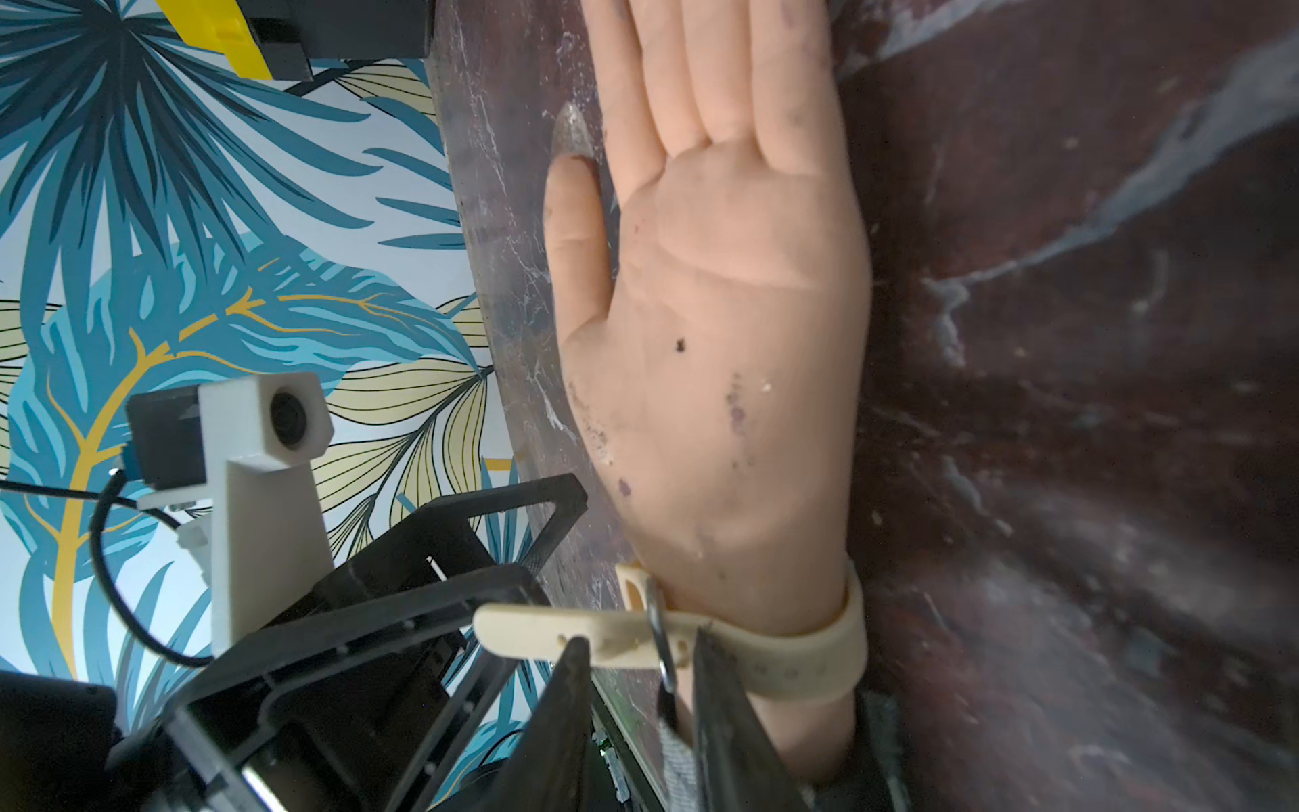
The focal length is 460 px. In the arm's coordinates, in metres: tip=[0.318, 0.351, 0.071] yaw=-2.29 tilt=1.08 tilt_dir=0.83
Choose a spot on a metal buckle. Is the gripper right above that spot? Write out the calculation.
Metal buckle: at (656, 633)
Spot straight below the gripper: (648, 656)
Gap right in the image ~ 0.000 m
Gap up in the image ~ 0.005 m
Image right, in the arm's axes = (cos(yaw), sin(yaw)) = (cos(-2.29), sin(-2.29)) = (-0.659, -0.752)
Image up, in the arm's axes = (-sin(yaw), cos(yaw)) = (0.752, -0.659)
Move = gap right * image right + gap up * image up = 0.000 * (-0.659, -0.752) + 0.005 * (0.752, -0.659) = (0.004, -0.003) m
Goal = tip + move = (0.318, 0.351) + (0.004, -0.003) = (0.322, 0.348) m
Length of the move = sqrt(0.004**2 + (-0.003)**2) = 0.005 m
Lined up (within 0.02 m)? 0.005 < 0.02, so yes
